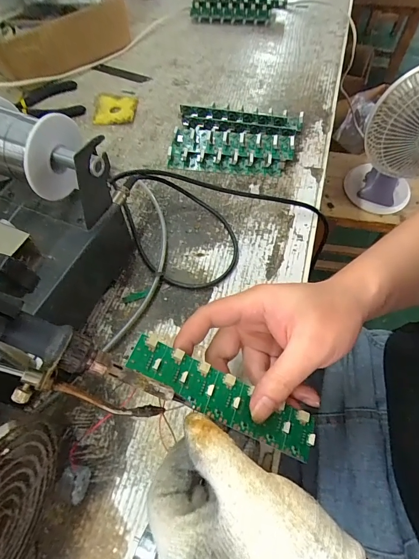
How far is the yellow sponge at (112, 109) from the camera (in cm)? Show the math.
Edge pixels: (94, 109), (137, 109)
Actual span ≈ 5.9 cm
Apparent span = 137 − 94 = 43 px
Focal length ≈ 340 px
Distance from the camera = focal length × actual span / apparent span = 340 × 5.9 / 43 = 46.7 cm
